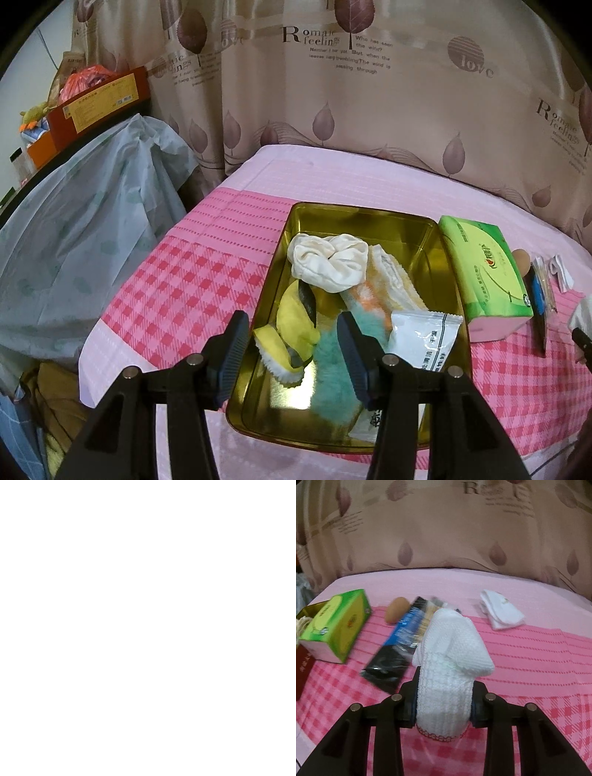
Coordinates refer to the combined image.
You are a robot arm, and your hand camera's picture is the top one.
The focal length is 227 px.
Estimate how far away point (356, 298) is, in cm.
19.8
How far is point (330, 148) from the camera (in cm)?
47.1
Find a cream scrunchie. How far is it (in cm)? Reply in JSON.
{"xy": [328, 263], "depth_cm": 18.1}
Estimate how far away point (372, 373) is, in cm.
7.0
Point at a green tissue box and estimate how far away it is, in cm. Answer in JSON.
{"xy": [485, 273], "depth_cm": 15.4}
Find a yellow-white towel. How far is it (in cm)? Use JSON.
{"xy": [392, 281], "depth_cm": 18.1}
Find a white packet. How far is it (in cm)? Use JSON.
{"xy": [422, 340], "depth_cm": 13.5}
